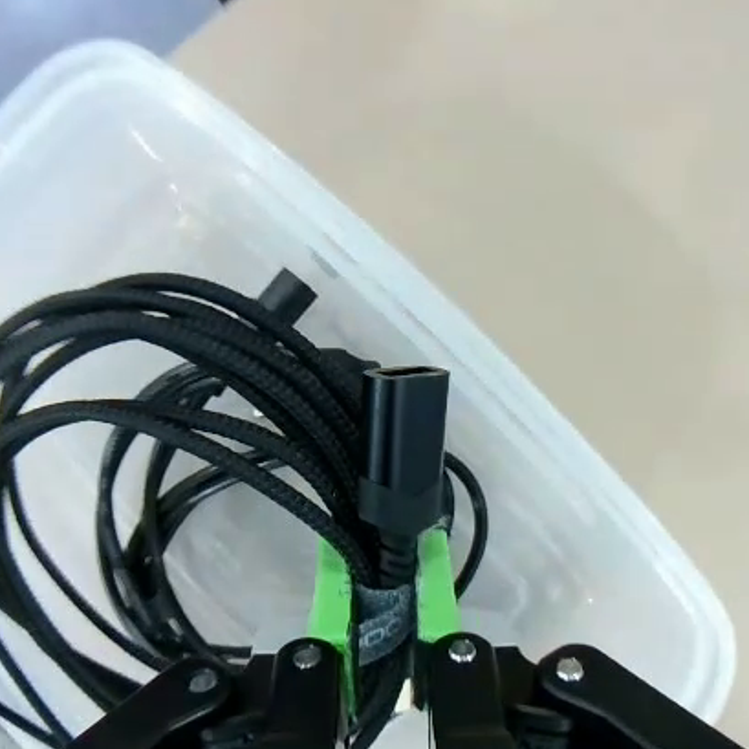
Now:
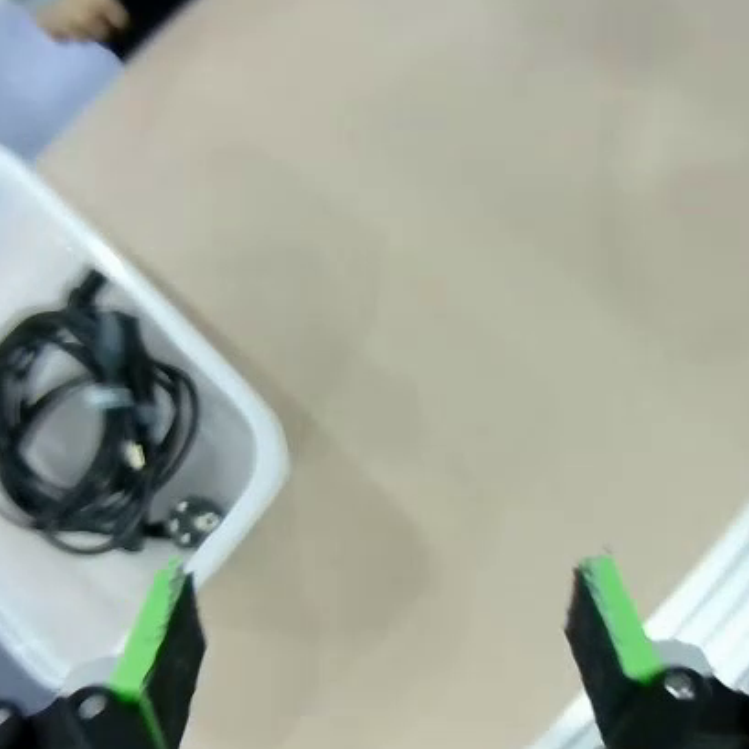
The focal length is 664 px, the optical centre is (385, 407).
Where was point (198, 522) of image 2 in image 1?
hidden
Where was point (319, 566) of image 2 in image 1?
hidden
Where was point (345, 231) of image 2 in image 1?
[670, 257]
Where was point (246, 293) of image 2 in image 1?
[529, 333]
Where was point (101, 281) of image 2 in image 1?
[307, 296]
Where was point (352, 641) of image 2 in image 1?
out of view
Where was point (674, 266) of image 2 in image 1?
out of view
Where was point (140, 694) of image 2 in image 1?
on the gripper
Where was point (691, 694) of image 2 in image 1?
on the gripper
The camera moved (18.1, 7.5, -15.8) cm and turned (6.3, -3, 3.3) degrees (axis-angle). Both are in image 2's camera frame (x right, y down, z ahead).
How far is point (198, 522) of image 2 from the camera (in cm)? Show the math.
Same point in image 1: hidden, so can't triangulate
Depth ≈ 39.6 cm
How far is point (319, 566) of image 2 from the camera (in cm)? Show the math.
Same point in image 1: hidden, so can't triangulate
Depth ≈ 43.3 cm
